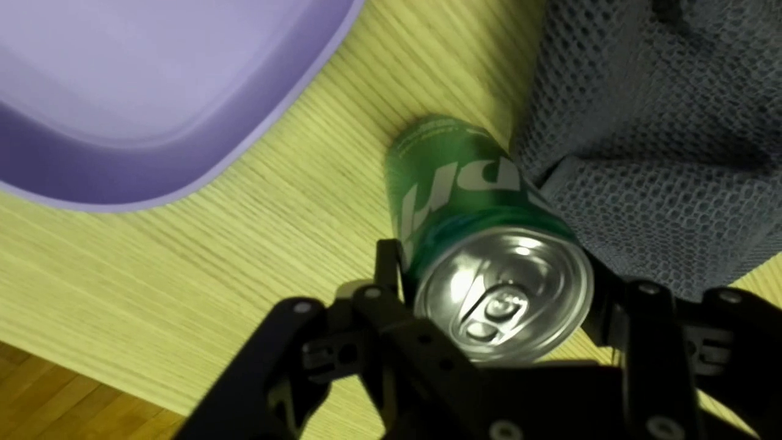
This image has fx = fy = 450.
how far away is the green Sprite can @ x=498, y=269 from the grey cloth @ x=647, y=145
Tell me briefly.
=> Close to 13.9 cm.
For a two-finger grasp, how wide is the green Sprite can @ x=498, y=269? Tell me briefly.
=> That'd be about 5.2 cm.
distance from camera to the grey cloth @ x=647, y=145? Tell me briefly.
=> Depth: 22.1 cm.
